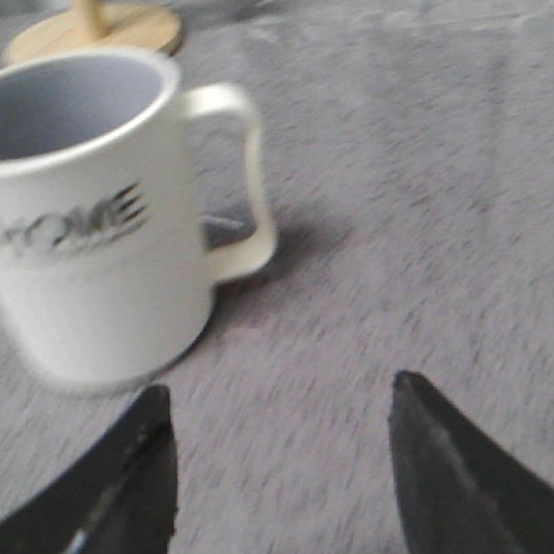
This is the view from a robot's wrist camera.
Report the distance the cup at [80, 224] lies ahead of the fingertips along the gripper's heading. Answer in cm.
Estimated 8.5 cm.
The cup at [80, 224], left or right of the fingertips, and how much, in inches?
2.3 in left, more or less.
